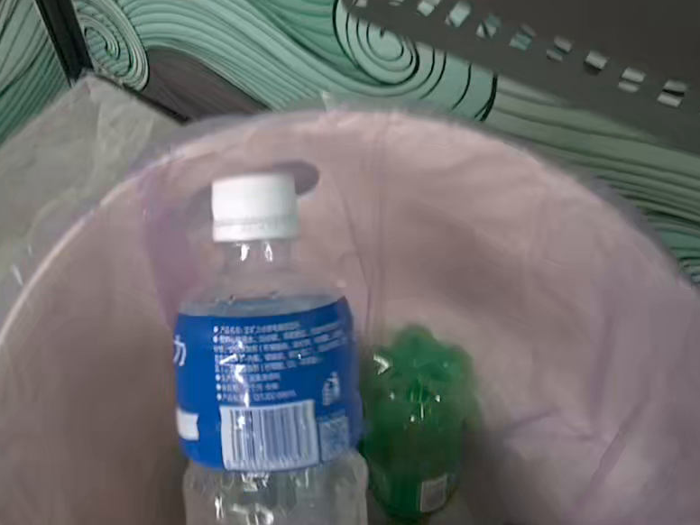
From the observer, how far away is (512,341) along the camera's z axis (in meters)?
0.340

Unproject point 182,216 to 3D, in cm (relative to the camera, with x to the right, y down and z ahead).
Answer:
(-8.2, -2.1, 28.8)

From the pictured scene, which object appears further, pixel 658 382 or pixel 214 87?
pixel 214 87

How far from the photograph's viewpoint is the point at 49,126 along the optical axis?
670 mm

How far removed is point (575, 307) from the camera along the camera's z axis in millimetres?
290

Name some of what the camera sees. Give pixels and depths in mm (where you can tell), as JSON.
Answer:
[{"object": "blue-label bottle", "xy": [272, 394]}, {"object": "green bottle", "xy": [412, 421], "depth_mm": 363}]

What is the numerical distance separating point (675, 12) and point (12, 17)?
693mm

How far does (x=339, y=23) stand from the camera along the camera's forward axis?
0.496 metres

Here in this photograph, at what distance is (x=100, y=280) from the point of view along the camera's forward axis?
0.257 m

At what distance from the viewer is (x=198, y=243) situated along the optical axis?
0.310 metres

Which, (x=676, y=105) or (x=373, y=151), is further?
(x=373, y=151)

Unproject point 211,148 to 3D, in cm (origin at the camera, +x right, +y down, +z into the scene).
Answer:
(-6.4, -4.9, 26.8)

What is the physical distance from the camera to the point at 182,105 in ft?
2.293

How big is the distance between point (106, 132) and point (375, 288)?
0.448 metres

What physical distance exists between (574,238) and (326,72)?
12.88 inches

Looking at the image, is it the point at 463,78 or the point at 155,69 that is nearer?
the point at 463,78

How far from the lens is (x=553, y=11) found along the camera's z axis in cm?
21.7

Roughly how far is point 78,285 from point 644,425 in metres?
0.232
